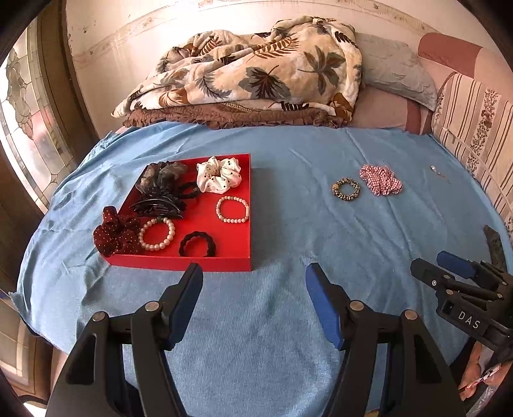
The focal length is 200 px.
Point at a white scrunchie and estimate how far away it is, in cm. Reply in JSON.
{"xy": [218, 177], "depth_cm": 34.0}
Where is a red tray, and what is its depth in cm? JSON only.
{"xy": [232, 239], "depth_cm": 28.1}
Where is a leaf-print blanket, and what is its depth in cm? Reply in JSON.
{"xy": [307, 63], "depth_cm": 41.8}
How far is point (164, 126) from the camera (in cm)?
56.1
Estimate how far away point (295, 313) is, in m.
0.203
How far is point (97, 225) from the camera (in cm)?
31.5
